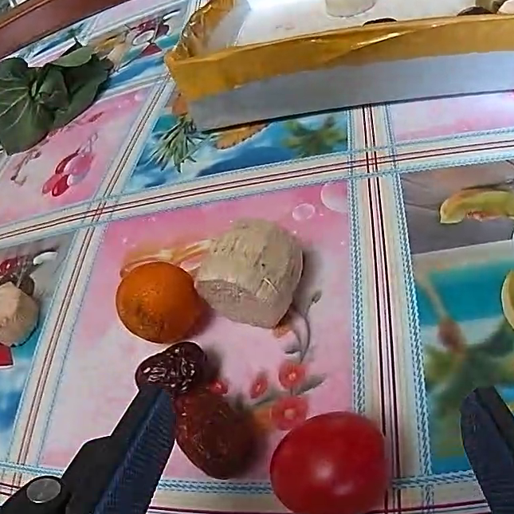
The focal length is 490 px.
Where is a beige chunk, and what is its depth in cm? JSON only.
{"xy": [253, 274], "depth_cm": 15.8}
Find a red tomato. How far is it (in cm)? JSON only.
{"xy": [330, 465], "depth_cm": 11.4}
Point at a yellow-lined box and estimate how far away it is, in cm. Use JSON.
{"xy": [428, 47], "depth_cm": 21.1}
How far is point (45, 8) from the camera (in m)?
1.069
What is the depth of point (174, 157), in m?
0.263
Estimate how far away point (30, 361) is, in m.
0.192
